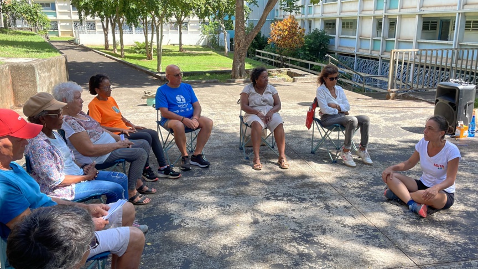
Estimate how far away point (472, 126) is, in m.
7.12
